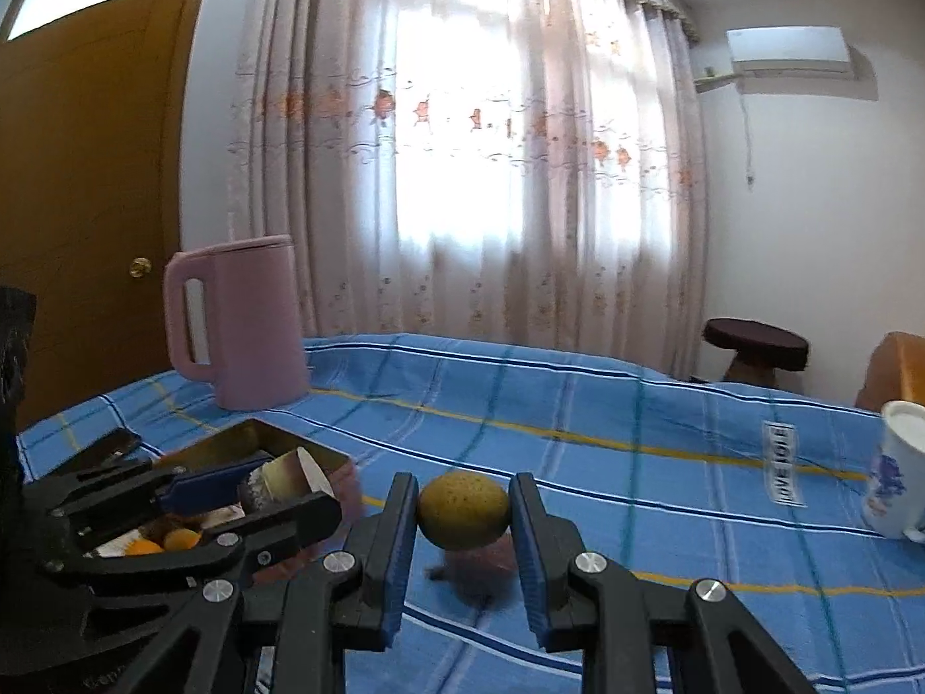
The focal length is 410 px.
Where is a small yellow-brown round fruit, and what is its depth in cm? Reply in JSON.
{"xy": [464, 510], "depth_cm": 10.6}
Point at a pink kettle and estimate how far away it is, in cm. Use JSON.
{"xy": [255, 367], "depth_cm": 46.2}
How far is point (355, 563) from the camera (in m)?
0.076
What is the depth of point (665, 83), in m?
1.560
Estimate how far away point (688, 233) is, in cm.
191.1
